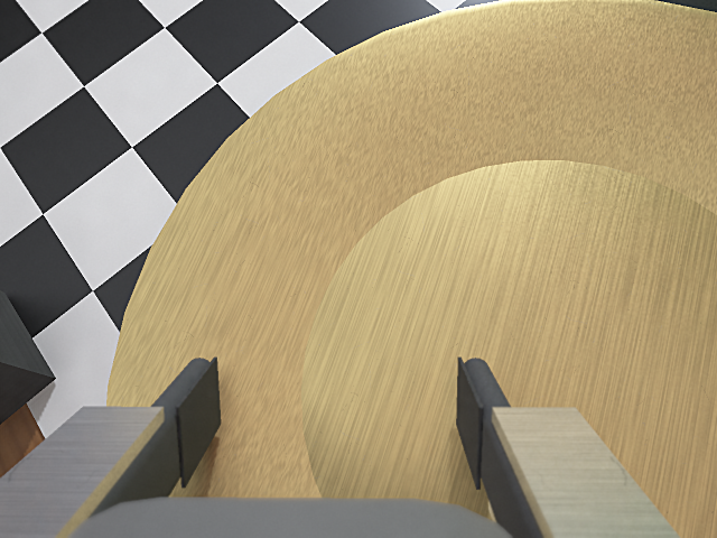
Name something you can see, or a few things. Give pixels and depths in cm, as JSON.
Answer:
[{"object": "plate", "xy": [448, 246], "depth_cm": 18.6}]

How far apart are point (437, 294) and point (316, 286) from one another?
0.127 ft

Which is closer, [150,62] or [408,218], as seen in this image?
[408,218]

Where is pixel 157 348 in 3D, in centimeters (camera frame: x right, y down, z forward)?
(-6.0, 2.4, 17.4)

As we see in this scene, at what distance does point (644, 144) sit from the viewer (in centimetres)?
18.5

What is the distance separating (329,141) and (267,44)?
6.7 cm

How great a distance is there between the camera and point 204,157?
8.62 inches

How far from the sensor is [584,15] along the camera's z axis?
19.2 centimetres

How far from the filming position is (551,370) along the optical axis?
167 millimetres

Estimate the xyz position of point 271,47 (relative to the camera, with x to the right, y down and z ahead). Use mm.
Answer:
(-35, -89, 233)

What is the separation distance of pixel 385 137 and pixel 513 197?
0.047 meters

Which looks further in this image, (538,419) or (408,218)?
(408,218)

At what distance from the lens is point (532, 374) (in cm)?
16.7

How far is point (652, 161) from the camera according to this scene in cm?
18.4

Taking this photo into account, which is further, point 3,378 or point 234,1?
point 234,1

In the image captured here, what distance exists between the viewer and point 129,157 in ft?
0.737

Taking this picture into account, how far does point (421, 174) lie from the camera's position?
0.195 m
